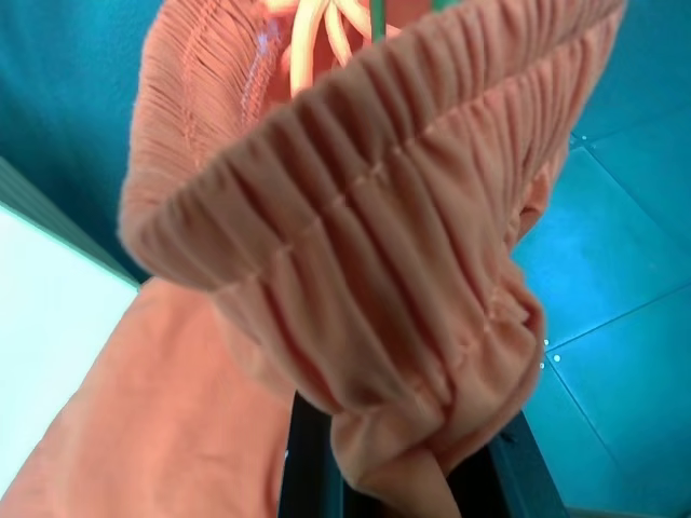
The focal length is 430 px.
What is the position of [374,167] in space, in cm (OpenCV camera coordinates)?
(0.6, -1.7, 7.8)

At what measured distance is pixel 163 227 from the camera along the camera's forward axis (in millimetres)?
69

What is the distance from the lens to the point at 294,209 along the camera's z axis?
0.07 meters

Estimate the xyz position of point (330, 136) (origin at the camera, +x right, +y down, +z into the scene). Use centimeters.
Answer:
(-0.1, -1.9, 6.7)

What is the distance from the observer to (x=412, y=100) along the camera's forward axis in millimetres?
70

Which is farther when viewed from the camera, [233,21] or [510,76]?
[233,21]

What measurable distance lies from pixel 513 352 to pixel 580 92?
1.90 inches

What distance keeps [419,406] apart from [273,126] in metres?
0.05

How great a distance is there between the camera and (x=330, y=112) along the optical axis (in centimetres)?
6.7

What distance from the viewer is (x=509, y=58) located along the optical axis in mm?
72

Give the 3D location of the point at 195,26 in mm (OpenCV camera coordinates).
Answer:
(-44, -72, 130)

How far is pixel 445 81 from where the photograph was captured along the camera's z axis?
72 millimetres

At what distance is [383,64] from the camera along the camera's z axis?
2.75 inches

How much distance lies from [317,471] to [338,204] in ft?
0.14

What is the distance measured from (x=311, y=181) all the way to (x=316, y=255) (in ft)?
0.04

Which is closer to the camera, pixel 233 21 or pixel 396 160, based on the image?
pixel 396 160

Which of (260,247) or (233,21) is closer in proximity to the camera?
(260,247)

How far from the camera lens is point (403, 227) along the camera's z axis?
72 millimetres

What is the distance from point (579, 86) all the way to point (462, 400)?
2.33 inches

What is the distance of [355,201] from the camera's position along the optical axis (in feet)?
0.26
